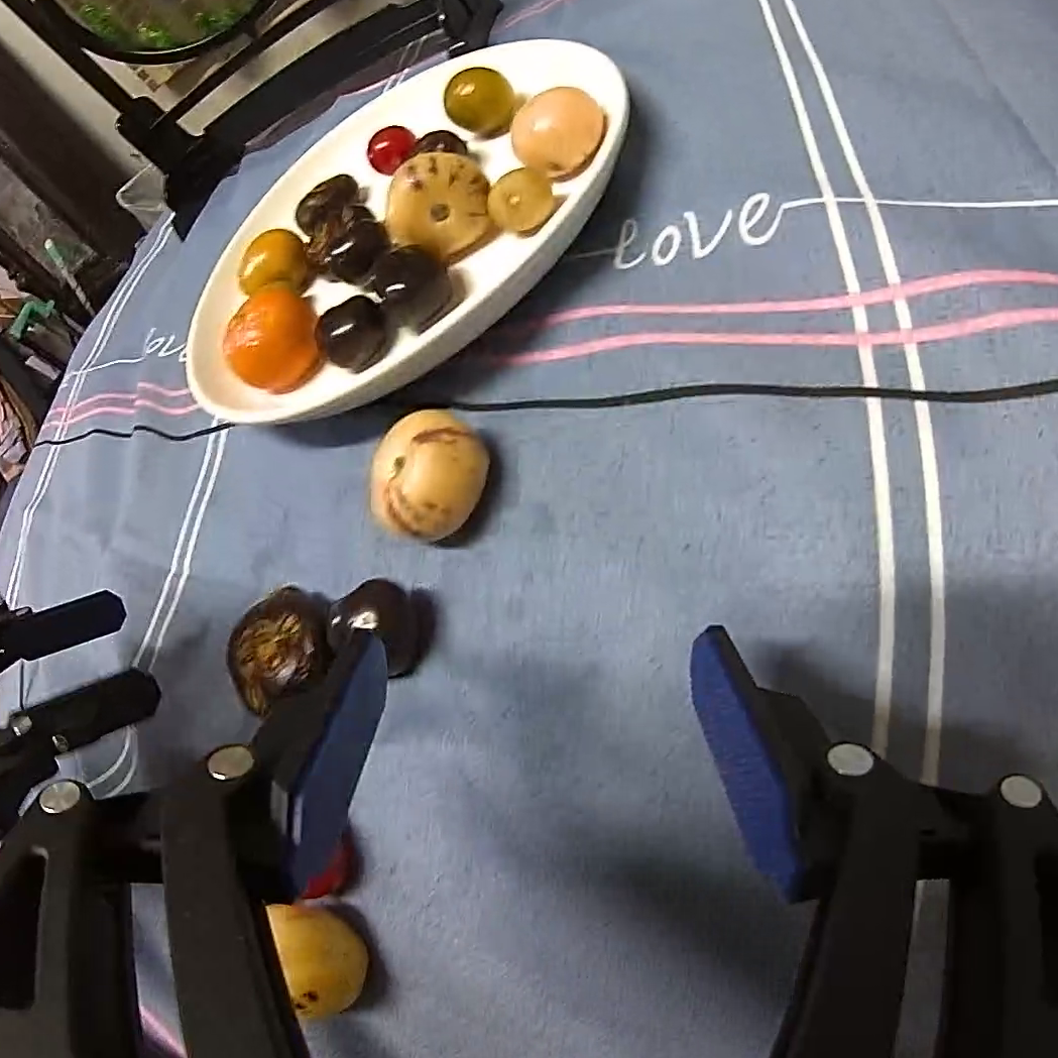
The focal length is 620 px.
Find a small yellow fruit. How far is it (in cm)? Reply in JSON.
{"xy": [323, 954], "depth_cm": 12.8}
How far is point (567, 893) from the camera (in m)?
0.13
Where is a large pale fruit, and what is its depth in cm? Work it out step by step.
Location: (429, 467)
Edges: (413, 536), (443, 411)
Span in the image = √((443 − 413)² + (536 − 411)²) = 129 px
True span ≈ 4.0 cm
Distance from the camera = focal length × true span / span in the image = 620 × 4.0 / 129 = 19.2 cm
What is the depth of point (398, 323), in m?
0.23
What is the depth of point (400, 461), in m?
0.19
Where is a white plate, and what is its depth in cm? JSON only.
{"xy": [530, 62], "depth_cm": 27.7}
